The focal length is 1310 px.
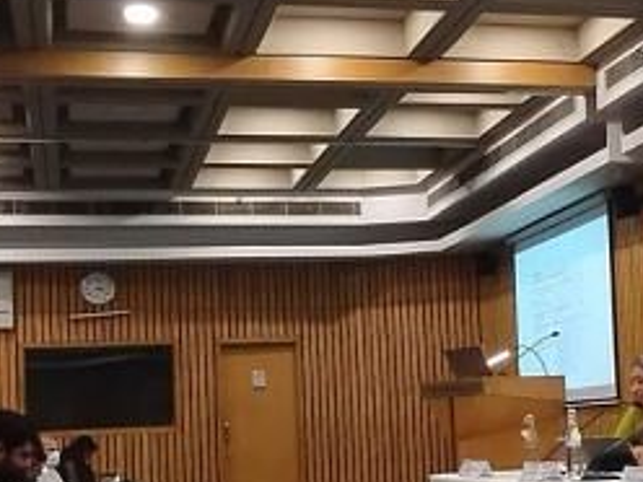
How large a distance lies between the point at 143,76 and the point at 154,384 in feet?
16.7

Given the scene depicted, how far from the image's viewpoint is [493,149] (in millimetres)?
9885

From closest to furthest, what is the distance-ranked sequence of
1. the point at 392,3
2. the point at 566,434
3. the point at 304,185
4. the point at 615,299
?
the point at 566,434, the point at 392,3, the point at 615,299, the point at 304,185

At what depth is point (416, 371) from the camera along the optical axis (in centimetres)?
1209

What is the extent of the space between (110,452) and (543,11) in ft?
21.6

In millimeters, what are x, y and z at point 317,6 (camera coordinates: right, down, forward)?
(-9, -1144, 6575)

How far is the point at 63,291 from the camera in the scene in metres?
11.8

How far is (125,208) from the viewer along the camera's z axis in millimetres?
11623

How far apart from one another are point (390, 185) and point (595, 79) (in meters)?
4.20

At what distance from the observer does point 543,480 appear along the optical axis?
3.96m

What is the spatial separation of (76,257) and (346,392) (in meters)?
2.67

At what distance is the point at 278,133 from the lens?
30.4 feet

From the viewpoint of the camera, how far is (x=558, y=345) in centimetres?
999

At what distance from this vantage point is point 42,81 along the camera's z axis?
7.39 metres

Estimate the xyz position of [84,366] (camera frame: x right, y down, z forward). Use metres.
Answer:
(-2.06, 1.11, 11.72)

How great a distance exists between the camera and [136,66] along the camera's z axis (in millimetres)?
7231

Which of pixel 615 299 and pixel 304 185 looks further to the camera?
pixel 304 185

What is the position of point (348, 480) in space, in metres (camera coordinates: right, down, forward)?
(0.25, 2.19, 11.92)

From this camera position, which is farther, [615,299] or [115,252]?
[115,252]

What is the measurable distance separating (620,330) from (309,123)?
2.61m

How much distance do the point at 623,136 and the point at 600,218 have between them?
1.39m

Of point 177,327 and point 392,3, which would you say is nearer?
point 392,3

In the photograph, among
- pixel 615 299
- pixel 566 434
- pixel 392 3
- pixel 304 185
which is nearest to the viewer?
pixel 566 434
